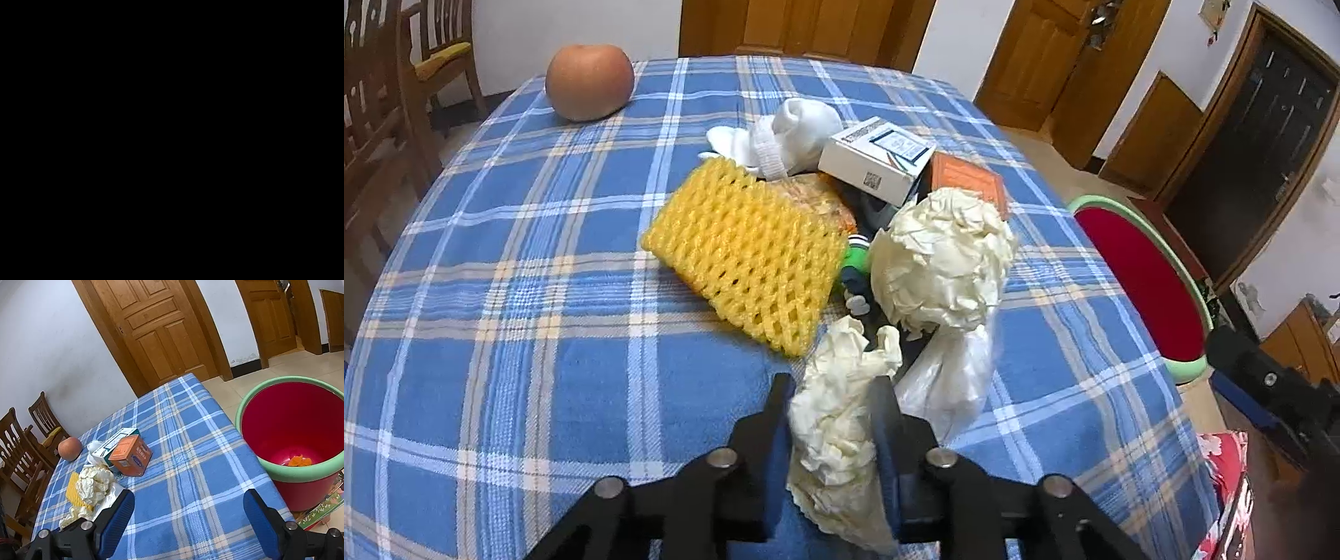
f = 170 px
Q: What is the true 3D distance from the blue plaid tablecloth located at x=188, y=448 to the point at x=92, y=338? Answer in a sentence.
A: The straight-line distance between the blue plaid tablecloth located at x=188, y=448 and the point at x=92, y=338 is 160.5 cm.
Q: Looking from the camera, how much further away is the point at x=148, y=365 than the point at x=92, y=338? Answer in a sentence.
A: The point at x=148, y=365 sits deeper in the scene than the point at x=92, y=338, by 42.3 cm.
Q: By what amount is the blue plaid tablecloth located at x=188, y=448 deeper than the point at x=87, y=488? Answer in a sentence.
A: The extra depth of the blue plaid tablecloth located at x=188, y=448 over the point at x=87, y=488 is 6.6 cm.
